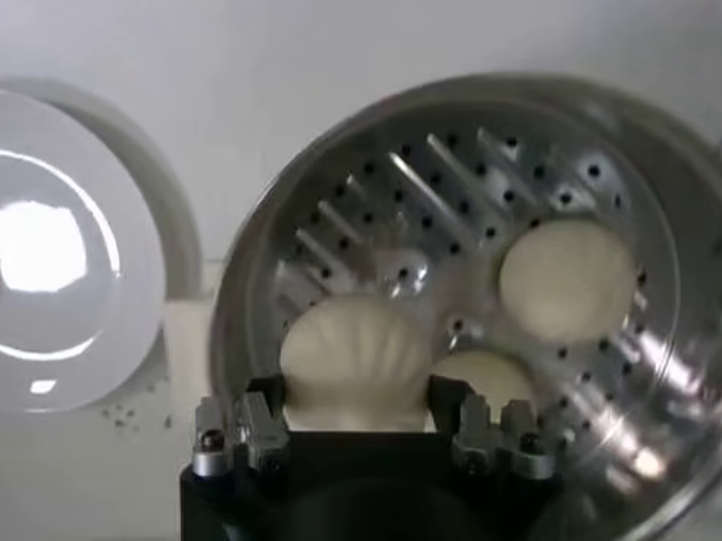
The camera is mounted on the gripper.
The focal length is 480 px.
| the spot at (281, 233) distance from viewpoint (centimetres) | 30.8 |
| nearer to lens (the spot at (544, 125) / the spot at (94, 313)) | spot at (544, 125) |
| the spot at (240, 374) z-depth (centimetres) | 29.9 |
| Euclidean the spot at (544, 125)–the spot at (140, 268) (centimetres) | 36.8 |
| depth to the spot at (140, 268) (centimetres) | 45.1 |
| depth of the spot at (471, 193) (centimetres) | 30.5 |
